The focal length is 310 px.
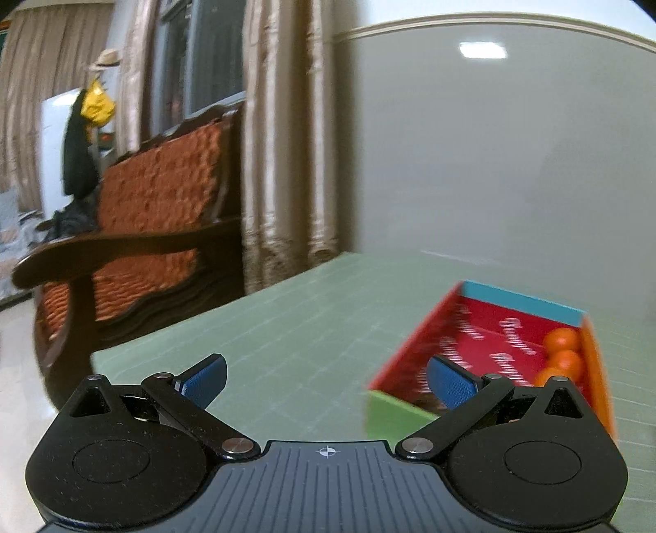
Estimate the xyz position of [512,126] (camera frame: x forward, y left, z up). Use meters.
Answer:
(0.436, -0.344, 0.289)

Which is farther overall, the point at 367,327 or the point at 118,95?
the point at 118,95

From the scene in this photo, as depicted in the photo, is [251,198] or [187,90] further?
[187,90]

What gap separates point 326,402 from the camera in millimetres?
242

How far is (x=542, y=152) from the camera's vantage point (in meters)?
0.416

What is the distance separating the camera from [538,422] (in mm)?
60

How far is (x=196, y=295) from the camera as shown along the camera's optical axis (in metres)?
0.726

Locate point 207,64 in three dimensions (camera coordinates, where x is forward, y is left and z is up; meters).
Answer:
(1.148, 0.592, 1.080)

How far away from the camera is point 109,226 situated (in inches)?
52.06

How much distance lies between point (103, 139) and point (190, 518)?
2.500 metres

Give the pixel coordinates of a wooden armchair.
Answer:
(143, 228)

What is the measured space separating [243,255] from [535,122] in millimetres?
724

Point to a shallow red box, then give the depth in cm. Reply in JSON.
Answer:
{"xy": [488, 340], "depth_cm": 31.9}

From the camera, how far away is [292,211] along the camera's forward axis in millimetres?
659

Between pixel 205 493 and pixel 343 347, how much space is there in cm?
28.2

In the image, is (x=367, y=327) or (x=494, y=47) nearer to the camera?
(x=367, y=327)

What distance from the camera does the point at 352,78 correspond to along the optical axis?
60.2 cm

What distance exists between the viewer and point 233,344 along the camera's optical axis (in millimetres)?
318

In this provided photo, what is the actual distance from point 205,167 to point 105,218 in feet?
3.722
